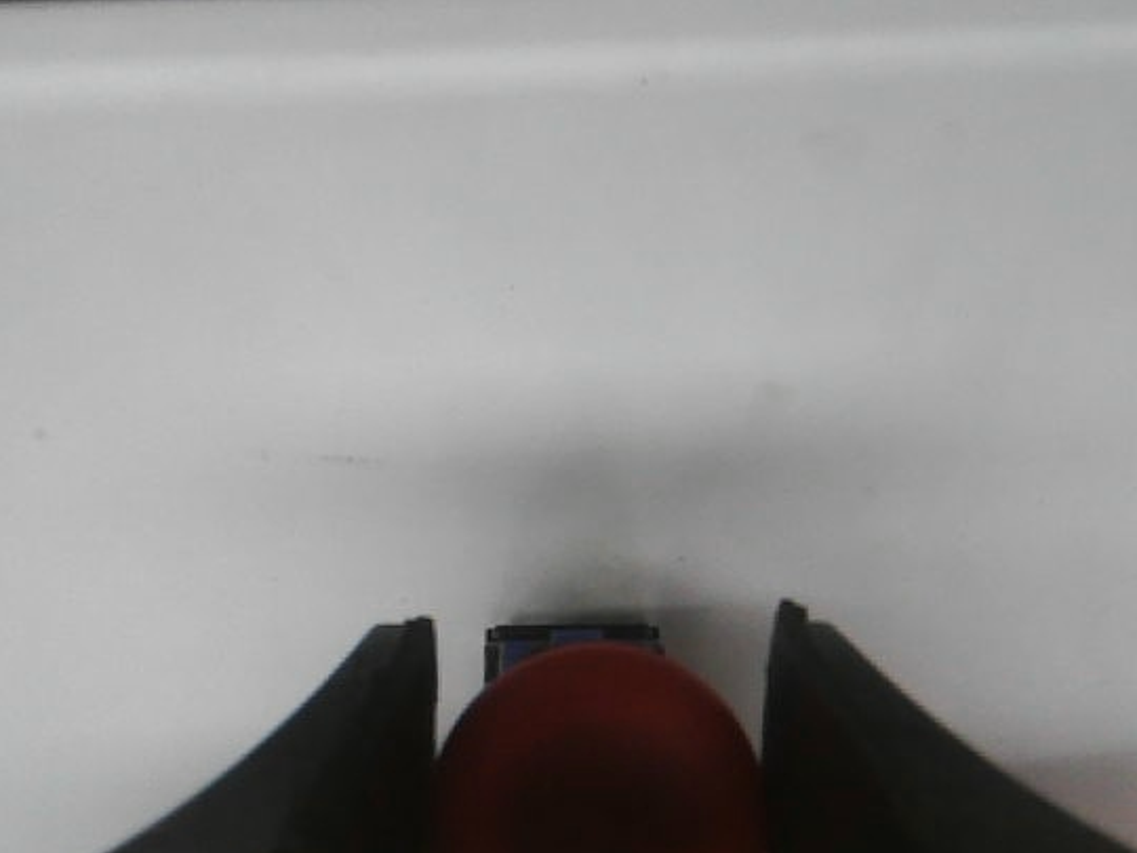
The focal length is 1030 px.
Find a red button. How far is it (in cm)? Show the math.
Pixel: (594, 851)
Edges: (434, 822), (761, 822)
Apparent size = 761 - 434 = 327 px
Real size ≈ 3.7 cm
Depth = focal length × real size / apparent size = 1030 × 3.7 / 327 = 11.7 cm
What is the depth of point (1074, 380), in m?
0.208
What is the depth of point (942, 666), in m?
0.200
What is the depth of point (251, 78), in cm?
20.7
